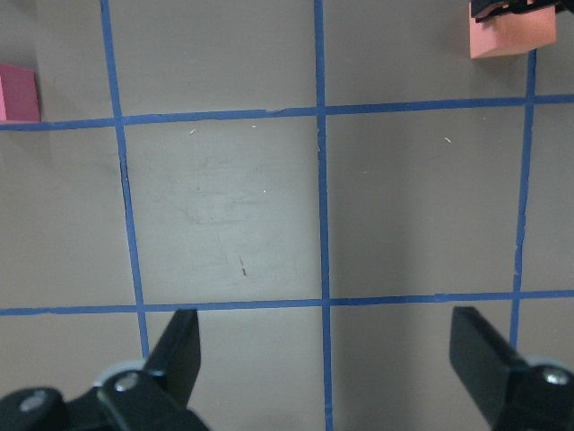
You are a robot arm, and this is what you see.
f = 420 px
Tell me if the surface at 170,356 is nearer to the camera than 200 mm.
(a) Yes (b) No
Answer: a
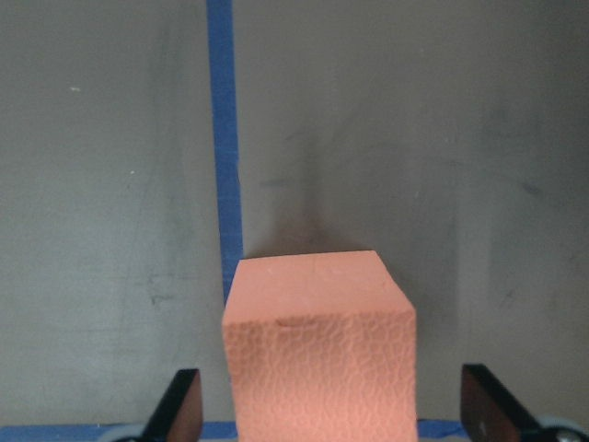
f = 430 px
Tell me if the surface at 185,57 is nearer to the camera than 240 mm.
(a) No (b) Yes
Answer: b
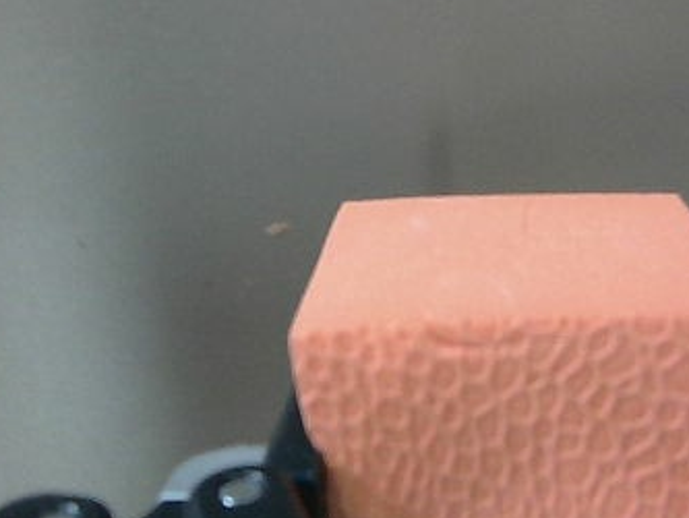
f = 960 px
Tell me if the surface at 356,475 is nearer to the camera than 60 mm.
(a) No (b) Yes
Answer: a
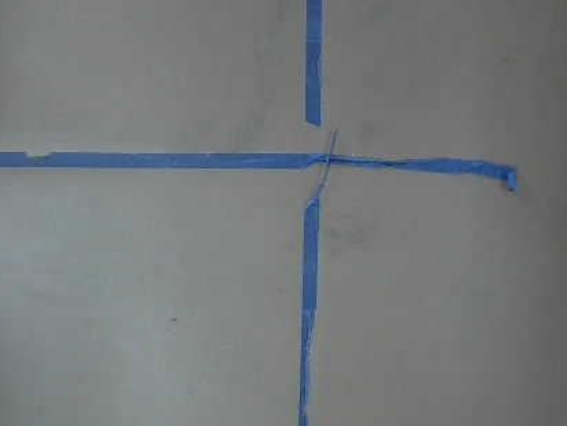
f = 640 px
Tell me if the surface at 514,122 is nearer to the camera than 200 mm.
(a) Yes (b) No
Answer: b
